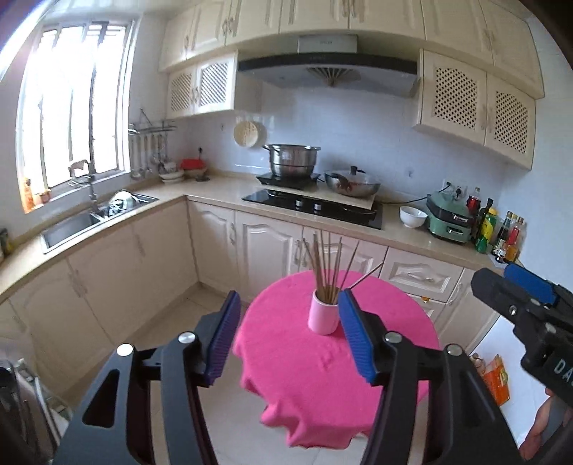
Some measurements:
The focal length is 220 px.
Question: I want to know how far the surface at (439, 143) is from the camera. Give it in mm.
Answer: Close to 1021 mm.

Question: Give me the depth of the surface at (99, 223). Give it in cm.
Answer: Approximately 82.8 cm.

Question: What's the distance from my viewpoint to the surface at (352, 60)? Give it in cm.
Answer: Estimated at 67.5 cm.

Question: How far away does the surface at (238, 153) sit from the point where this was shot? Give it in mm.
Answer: About 1650 mm from the camera.

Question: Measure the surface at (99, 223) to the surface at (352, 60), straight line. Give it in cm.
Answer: Approximately 143.2 cm.

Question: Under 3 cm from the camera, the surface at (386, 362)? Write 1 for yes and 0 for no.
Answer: 0

